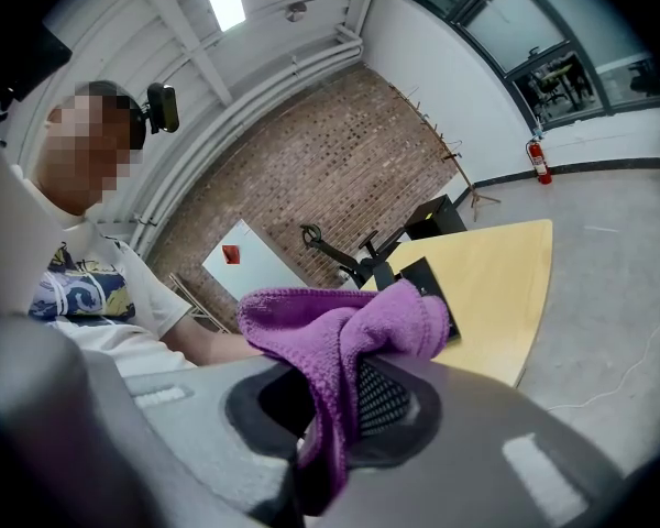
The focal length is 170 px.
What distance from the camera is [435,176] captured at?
1.822m

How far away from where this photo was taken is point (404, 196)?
6.052 ft

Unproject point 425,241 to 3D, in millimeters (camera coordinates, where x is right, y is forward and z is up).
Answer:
(393, 630, 94)

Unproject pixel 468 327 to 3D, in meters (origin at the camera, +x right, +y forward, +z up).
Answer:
(0.258, 0.247, -0.119)

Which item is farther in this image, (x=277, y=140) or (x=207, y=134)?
(x=277, y=140)

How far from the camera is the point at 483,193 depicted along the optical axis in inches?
63.03

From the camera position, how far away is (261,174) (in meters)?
1.638

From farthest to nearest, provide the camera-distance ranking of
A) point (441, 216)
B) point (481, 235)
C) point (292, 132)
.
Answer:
point (292, 132) → point (441, 216) → point (481, 235)

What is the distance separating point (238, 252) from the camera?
3.905ft

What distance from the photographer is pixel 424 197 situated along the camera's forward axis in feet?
6.132

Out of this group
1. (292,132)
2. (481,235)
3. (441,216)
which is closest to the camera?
(481,235)

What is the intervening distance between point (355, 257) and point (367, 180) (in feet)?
2.977

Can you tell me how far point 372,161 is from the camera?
1731 mm

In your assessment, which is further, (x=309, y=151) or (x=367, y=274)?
(x=309, y=151)

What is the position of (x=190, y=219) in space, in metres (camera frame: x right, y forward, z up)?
(-1.639, 1.616, 0.524)

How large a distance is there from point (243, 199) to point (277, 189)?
395mm

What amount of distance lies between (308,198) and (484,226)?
1.854 meters

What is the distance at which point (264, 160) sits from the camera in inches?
63.47

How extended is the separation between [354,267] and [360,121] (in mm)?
1802

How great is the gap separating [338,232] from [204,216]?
156.9cm

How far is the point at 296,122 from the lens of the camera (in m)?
1.564

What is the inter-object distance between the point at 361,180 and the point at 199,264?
2.133 meters

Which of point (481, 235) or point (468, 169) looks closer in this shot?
point (481, 235)
